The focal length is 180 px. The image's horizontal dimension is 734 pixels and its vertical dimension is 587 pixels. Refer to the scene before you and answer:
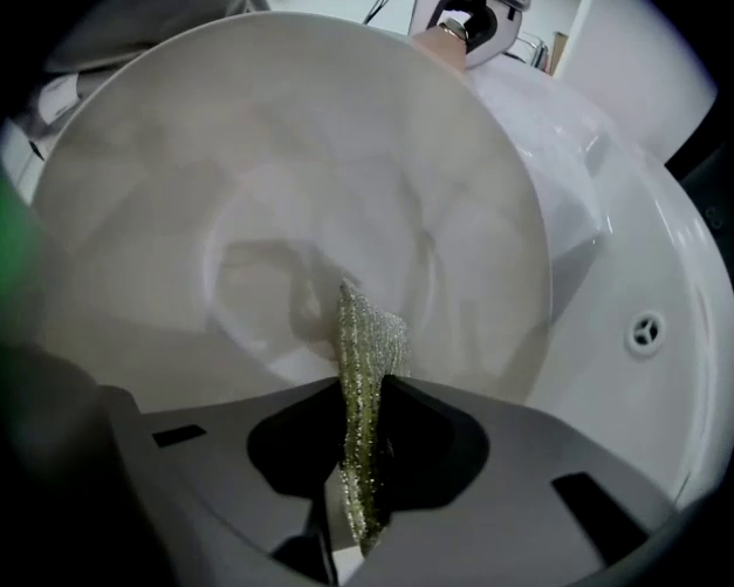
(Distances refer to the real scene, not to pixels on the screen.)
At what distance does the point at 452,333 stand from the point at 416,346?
1.33 inches

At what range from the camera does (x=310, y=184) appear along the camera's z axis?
0.123 m

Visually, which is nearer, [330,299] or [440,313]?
[330,299]

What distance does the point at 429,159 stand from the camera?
5.17 inches

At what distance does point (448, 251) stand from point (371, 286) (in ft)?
0.261

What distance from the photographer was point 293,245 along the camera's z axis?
117mm

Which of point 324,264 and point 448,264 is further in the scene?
point 448,264

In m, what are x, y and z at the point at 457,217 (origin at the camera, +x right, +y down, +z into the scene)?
(0.080, -0.068, 0.141)

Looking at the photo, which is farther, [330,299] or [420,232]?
[420,232]

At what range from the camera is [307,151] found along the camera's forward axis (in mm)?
121

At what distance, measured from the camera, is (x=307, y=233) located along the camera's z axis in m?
0.122

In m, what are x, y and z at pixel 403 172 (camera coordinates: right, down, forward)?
(0.031, -0.105, 0.134)

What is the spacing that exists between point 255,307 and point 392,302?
9.9 cm

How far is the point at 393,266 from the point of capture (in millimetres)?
144

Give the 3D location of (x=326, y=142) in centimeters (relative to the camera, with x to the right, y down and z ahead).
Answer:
(-3.6, -13.0, 12.3)

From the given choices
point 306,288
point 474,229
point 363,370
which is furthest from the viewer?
point 474,229

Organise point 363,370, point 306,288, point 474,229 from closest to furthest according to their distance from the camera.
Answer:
point 363,370
point 306,288
point 474,229

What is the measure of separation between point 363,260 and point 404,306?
5.0 centimetres

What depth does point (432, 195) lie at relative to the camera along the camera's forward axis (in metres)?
0.139

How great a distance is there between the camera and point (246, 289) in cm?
10.4

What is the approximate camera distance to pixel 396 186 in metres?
0.137

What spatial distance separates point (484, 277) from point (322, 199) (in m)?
0.150

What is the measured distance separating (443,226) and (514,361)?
126mm
